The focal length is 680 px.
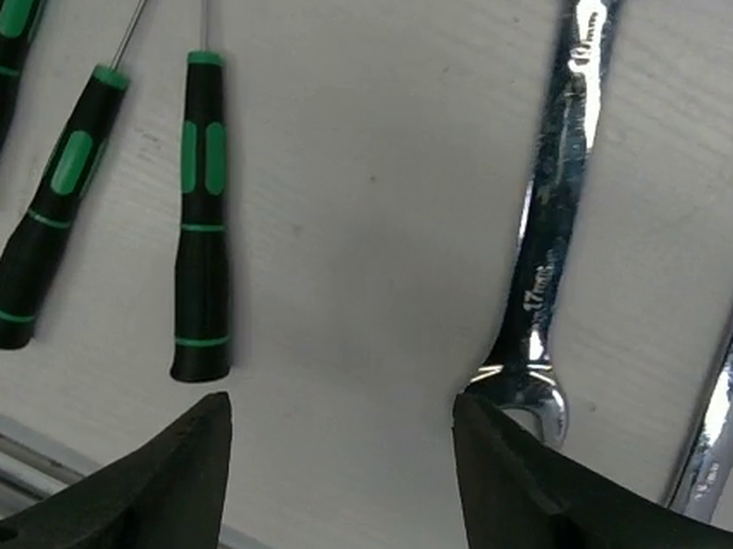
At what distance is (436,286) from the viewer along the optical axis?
0.203m

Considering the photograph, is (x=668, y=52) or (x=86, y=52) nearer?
(x=668, y=52)

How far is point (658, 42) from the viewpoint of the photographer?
18.1 centimetres

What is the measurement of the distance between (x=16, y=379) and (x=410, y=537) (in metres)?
0.148

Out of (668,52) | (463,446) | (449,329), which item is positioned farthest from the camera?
(449,329)

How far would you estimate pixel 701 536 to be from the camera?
0.232ft

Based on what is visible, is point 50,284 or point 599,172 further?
point 50,284

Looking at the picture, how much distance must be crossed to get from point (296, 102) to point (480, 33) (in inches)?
2.16

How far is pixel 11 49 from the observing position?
20.1cm

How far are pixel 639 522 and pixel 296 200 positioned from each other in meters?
0.147

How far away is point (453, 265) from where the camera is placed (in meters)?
0.201

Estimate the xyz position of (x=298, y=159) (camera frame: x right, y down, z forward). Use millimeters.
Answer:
(-20, -34, 202)

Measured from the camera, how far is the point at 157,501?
3.63 inches

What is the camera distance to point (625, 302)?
19.5 centimetres

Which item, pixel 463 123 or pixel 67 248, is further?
pixel 67 248

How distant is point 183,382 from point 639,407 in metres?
0.144

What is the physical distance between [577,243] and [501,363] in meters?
0.041

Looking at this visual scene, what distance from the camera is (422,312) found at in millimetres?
205

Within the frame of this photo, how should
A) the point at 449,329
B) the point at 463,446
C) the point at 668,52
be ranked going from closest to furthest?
the point at 463,446, the point at 668,52, the point at 449,329

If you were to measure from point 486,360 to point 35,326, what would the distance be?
152 millimetres

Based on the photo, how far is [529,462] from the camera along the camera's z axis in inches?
3.96

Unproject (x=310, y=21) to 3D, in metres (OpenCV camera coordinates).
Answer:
(-0.016, -0.071, 0.194)

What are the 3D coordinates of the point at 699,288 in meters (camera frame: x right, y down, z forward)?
(0.093, 0.004, 0.191)
